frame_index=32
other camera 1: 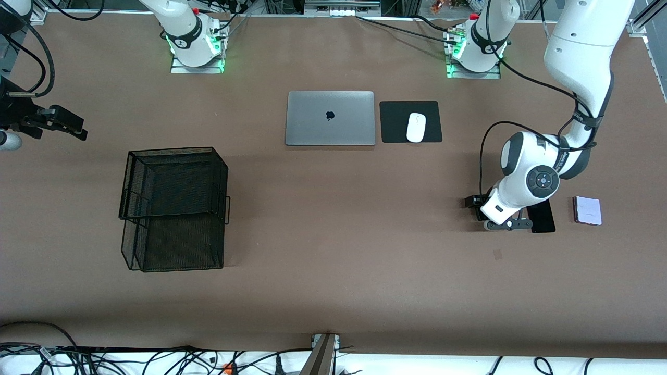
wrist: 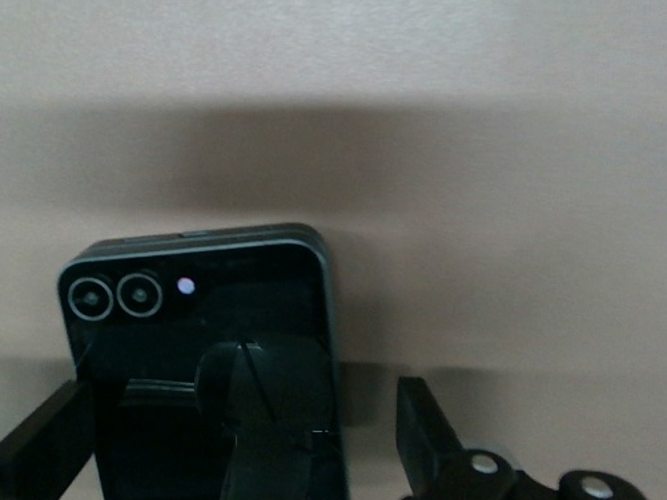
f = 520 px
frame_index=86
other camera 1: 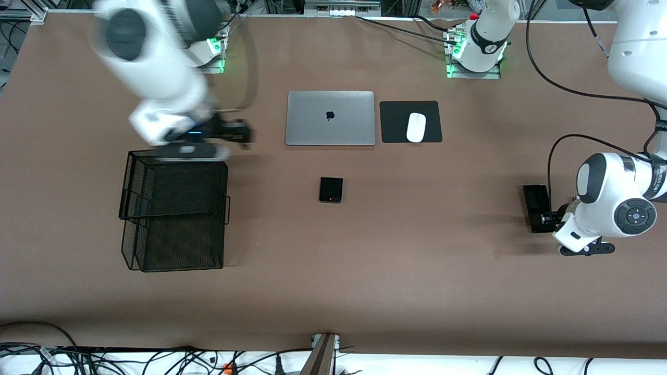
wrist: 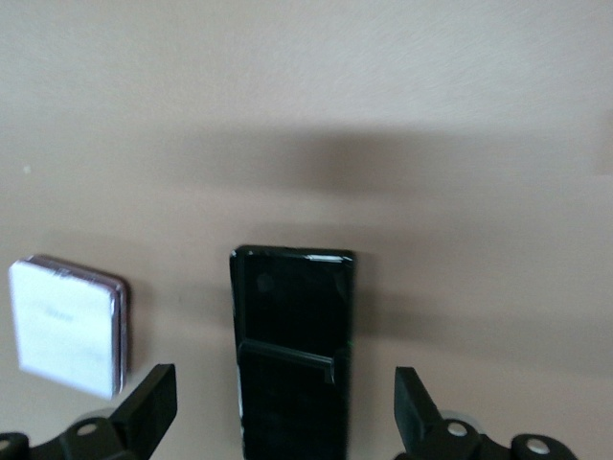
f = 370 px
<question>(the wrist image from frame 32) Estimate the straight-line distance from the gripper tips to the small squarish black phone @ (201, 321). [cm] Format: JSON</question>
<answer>{"answer_cm": 4.3}</answer>
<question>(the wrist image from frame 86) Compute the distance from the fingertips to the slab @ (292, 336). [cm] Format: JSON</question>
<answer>{"answer_cm": 5.0}</answer>
